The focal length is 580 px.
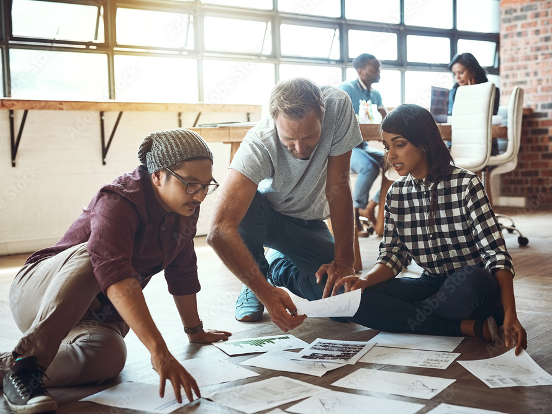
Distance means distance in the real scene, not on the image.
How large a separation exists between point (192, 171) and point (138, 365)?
0.61 metres

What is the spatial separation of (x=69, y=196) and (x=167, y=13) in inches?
69.3

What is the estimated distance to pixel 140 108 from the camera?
13.9 ft

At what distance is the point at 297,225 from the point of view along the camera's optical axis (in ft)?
7.59

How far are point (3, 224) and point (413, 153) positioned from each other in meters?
3.31

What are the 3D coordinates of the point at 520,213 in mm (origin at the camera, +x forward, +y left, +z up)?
(6413, -2674, -68)

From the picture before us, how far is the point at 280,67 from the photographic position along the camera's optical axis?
18.8 feet

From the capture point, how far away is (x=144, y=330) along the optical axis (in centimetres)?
129

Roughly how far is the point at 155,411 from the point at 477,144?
11.1 ft

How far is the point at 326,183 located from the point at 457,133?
2.40 m

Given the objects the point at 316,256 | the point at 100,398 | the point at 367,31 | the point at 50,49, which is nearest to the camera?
the point at 100,398

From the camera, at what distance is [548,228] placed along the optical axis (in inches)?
194

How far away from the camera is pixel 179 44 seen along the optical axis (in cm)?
501

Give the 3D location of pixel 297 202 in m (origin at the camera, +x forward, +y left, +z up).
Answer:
(2.29, -0.09, 0.02)

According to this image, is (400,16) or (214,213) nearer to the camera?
(214,213)

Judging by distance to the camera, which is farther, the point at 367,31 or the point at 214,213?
the point at 367,31

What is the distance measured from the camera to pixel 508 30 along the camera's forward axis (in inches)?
278

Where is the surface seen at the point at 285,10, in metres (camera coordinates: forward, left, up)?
(5.66, -0.10, 1.91)

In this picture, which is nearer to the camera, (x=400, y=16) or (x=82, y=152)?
(x=82, y=152)

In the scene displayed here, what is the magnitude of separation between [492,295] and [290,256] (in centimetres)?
83

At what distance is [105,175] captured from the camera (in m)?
4.59

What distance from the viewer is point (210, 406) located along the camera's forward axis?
4.43ft

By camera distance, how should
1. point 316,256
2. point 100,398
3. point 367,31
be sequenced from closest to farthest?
1. point 100,398
2. point 316,256
3. point 367,31
